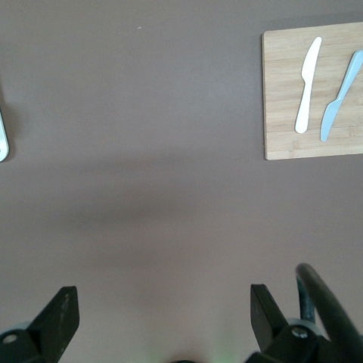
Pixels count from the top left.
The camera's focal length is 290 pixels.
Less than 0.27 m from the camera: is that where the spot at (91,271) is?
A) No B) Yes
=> A) No
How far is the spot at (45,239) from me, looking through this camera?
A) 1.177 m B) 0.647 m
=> B) 0.647 m
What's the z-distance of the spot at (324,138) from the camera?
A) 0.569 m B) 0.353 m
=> A) 0.569 m
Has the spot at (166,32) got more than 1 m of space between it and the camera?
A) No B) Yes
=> A) No
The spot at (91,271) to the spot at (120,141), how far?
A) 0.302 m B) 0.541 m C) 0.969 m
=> A) 0.302 m
